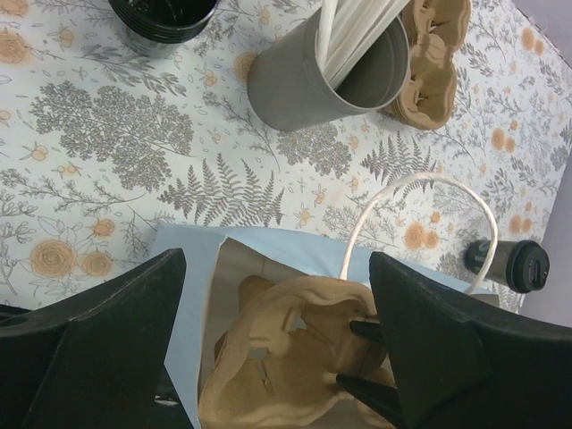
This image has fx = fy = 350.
farther item, point (144, 346) vs point (264, 121)	point (264, 121)
point (134, 382) z-depth (centimeters)	10.1
line length point (264, 121) to point (477, 49) (centimeters)	43.3
point (477, 49) depth from viewpoint (centimeters)	60.0
spatial distance point (167, 138) to point (134, 382) (centimeters)	33.2
depth at point (167, 138) (centimeters)	39.2
measured depth of point (453, 156) (centimeters)	60.0
